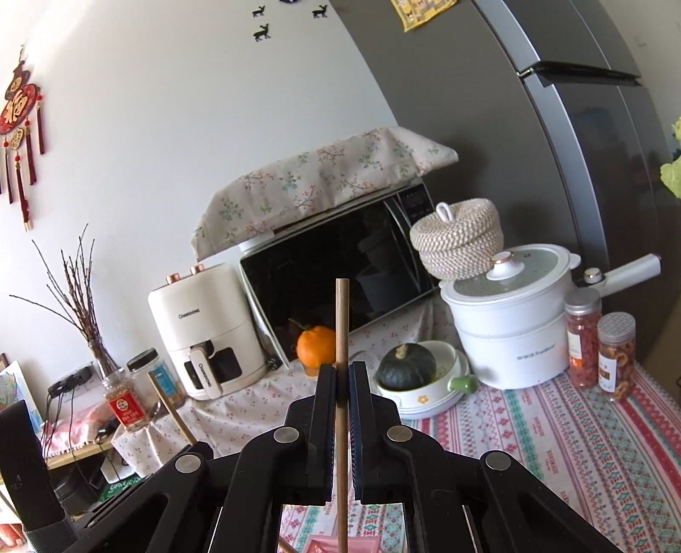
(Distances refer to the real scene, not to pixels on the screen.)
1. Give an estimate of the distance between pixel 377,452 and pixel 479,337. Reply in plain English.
In the real scene, pixel 377,452 and pixel 479,337 are separated by 43.0 cm, point to point.
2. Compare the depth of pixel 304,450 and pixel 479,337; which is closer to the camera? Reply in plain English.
In the comparison between pixel 304,450 and pixel 479,337, the closer to the camera is pixel 304,450.
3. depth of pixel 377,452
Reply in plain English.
From where the picture was taken, pixel 377,452 is about 7.5 cm away.
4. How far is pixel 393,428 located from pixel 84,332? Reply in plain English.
Going straight from pixel 393,428 to pixel 84,332 covers 104.6 cm.
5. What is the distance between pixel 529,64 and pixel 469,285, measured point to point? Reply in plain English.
The estimated distance from pixel 469,285 to pixel 529,64 is 46.7 cm.
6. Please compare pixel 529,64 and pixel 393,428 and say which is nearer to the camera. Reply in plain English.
Between pixel 529,64 and pixel 393,428, the one closer to the camera is pixel 393,428.
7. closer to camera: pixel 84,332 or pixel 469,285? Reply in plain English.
Out of pixel 84,332 and pixel 469,285, closest to the camera is pixel 469,285.
